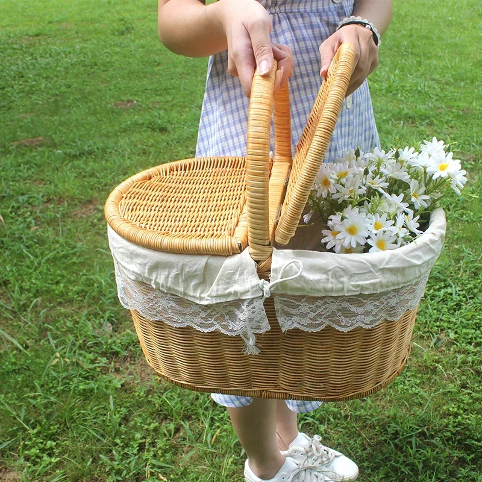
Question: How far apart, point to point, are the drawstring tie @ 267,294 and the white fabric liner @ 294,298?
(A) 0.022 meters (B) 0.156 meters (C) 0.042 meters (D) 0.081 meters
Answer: (C)

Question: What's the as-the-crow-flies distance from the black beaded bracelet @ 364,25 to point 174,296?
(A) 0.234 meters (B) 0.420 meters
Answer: (B)

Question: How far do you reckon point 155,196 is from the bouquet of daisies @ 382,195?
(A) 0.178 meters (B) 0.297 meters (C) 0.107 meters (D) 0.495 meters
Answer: (B)

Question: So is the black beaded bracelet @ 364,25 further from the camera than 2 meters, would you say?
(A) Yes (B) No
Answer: (B)

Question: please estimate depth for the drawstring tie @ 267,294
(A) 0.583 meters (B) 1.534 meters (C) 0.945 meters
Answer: (C)

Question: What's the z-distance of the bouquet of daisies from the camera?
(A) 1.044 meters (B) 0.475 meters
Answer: (A)

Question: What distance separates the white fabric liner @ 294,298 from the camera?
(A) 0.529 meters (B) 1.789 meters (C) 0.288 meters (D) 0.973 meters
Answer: (D)

